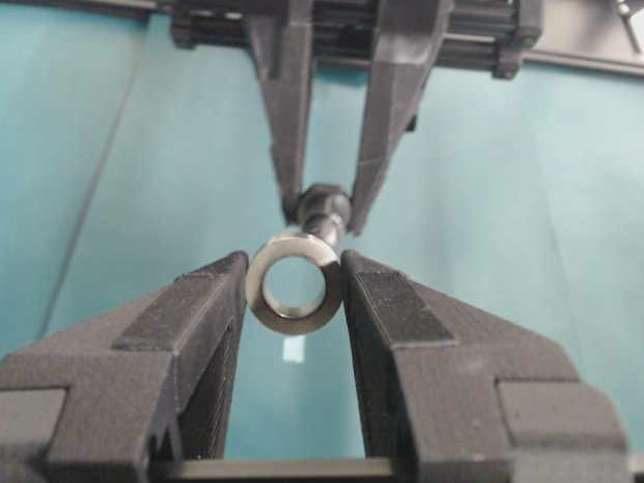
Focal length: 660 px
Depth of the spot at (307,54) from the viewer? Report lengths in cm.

Maybe 18.9 cm.

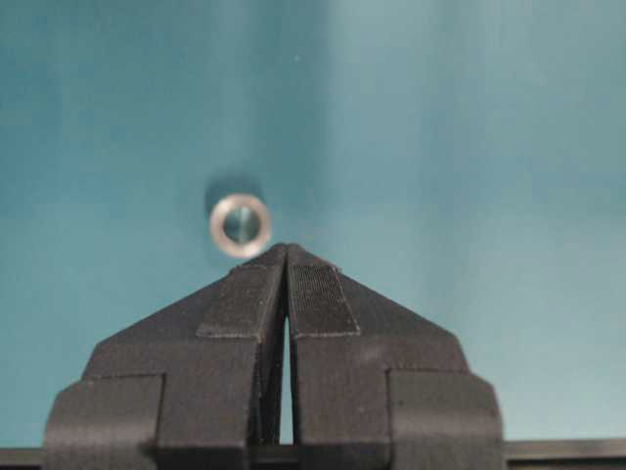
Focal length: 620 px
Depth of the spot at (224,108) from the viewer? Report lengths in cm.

Maybe 22.7 cm.

